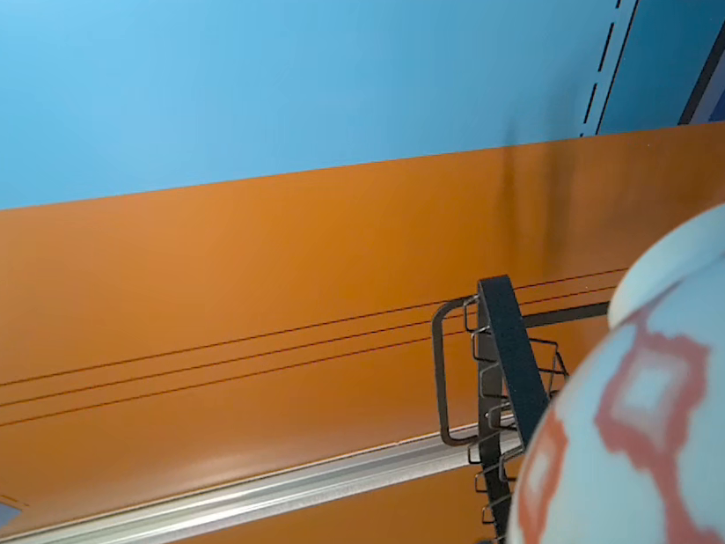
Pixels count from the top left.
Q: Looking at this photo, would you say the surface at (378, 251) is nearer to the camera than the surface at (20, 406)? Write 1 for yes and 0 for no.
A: 1
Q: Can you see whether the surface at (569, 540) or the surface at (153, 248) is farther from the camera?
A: The surface at (153, 248), by depth.
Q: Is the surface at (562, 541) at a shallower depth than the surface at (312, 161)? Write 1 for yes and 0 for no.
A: 1
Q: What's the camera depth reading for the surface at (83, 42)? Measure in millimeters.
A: Close to 312 mm.
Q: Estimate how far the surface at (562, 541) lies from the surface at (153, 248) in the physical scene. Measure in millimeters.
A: Roughly 417 mm in a straight line.
